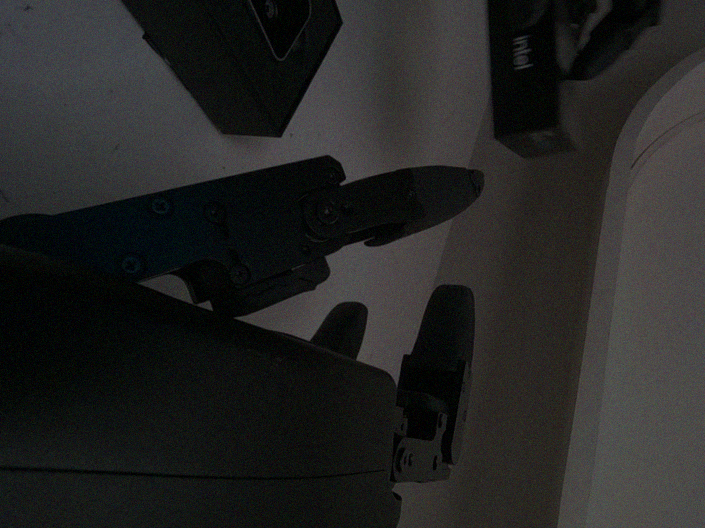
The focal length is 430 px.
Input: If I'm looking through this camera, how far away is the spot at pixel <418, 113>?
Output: 47.7 cm or so.
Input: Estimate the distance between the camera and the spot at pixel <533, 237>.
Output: The camera is 66.9 cm from the spot at pixel <533, 237>.
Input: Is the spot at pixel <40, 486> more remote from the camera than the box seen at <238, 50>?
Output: No
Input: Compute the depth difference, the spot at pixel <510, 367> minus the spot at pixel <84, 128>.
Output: 46.2 cm, approximately.
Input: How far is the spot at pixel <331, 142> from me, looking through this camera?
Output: About 31.7 cm from the camera.
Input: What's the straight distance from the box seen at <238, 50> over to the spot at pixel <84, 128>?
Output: It's about 6.3 cm.
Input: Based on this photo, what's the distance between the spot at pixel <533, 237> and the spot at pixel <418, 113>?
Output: Around 30.6 cm, point to point.
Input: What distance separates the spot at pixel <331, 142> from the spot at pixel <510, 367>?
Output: approx 44.6 cm
